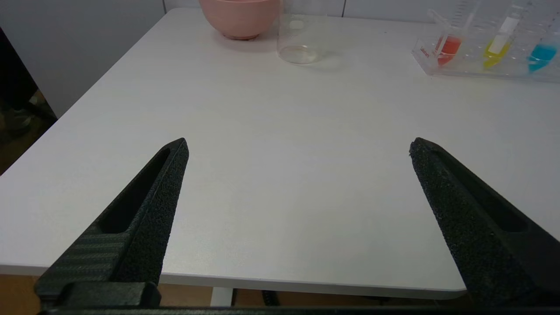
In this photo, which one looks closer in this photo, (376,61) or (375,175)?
(375,175)

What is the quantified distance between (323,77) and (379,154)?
166mm

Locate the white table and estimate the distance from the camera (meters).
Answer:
(280, 174), 0.285 meters

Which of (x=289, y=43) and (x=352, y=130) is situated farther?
(x=289, y=43)

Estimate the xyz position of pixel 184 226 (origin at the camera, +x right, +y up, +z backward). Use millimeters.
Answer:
(-79, -61, -239)

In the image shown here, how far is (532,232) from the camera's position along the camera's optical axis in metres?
0.072

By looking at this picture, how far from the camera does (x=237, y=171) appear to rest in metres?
0.286

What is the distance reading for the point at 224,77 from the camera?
41.1 centimetres

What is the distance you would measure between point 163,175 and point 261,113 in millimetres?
267

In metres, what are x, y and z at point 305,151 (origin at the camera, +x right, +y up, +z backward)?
(0.031, 0.004, -0.309)

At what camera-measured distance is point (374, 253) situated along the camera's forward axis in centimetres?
22.8

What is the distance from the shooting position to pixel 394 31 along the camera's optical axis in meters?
0.545

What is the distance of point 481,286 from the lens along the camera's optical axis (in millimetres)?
77

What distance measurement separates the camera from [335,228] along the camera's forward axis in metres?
0.243

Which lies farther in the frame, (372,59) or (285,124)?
(372,59)

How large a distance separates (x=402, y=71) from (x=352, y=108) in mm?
140

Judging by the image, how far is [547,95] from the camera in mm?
407

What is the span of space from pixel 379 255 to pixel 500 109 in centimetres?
30.3
